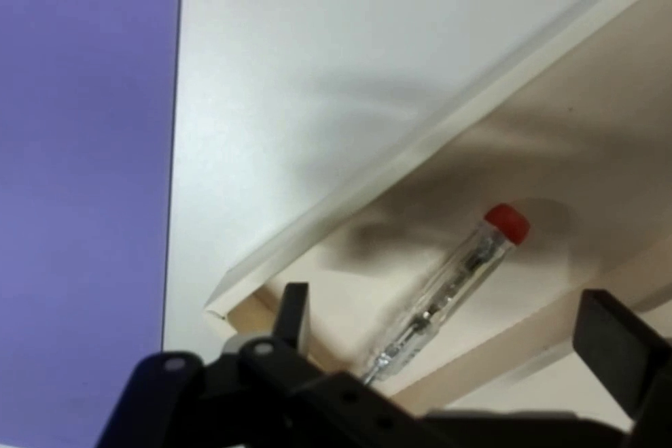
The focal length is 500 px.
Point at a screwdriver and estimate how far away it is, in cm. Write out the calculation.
Pixel: (458, 278)
Edge pixels: (425, 282), (456, 310)
Span in pixels = sqrt((456 - 425)**2 + (310 - 282)**2) = 42 px
True span ~ 1.6 cm
Distance from the camera = focal length * true span / span in pixels = 500 * 1.6 / 42 = 19.0 cm
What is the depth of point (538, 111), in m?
0.164
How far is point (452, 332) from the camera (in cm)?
20.3
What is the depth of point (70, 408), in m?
0.235
